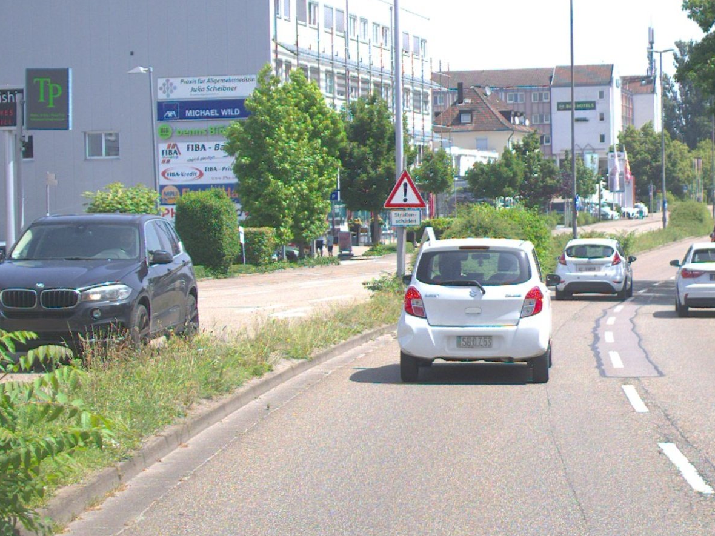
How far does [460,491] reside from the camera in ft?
41.1

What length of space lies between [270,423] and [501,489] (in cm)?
449

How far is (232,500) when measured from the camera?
12038mm

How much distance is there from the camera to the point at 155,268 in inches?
936

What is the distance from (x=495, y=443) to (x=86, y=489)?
4548mm

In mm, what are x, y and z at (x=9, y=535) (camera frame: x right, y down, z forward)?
(-1566, 1195, 9411)

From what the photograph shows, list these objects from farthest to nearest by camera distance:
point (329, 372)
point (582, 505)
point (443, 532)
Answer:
1. point (329, 372)
2. point (582, 505)
3. point (443, 532)

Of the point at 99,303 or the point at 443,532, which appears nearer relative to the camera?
the point at 443,532

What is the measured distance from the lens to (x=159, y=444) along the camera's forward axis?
45.3 ft

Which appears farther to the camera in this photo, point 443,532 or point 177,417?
point 177,417

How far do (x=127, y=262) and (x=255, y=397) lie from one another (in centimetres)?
559

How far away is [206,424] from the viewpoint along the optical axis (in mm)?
15639

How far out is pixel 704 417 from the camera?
57.4ft

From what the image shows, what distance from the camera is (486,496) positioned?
12.2m

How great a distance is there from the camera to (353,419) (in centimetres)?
1741

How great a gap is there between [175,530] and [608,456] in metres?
4.61

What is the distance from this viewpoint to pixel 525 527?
10890 mm

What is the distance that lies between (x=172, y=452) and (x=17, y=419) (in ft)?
14.9

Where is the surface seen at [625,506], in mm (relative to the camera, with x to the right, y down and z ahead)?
(1530, 1352, 11816)

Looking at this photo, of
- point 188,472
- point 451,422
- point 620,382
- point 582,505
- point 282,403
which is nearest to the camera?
point 582,505

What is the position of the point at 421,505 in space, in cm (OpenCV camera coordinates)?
(36, 133, 1172)

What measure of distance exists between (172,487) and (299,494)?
3.08 feet
